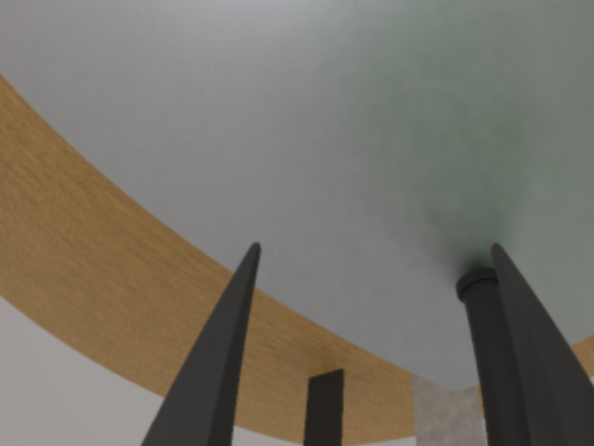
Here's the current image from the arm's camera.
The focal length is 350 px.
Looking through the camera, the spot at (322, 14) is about 0.31 m away.
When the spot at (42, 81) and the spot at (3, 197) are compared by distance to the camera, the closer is the spot at (42, 81).
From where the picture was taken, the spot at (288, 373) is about 2.62 m away.
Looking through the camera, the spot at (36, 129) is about 1.31 m away.
